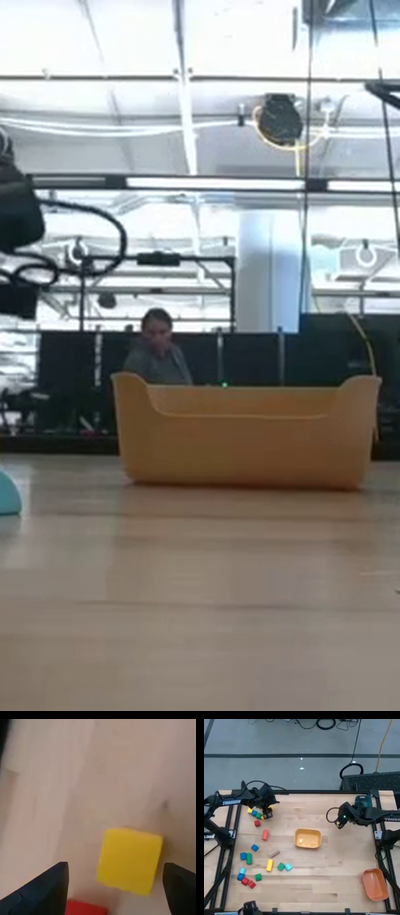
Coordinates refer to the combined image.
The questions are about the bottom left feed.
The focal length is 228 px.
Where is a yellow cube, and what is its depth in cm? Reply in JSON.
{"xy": [131, 861], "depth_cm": 11.1}
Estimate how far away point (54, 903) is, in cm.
8.0
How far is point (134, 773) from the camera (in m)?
0.14
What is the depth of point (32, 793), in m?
0.16
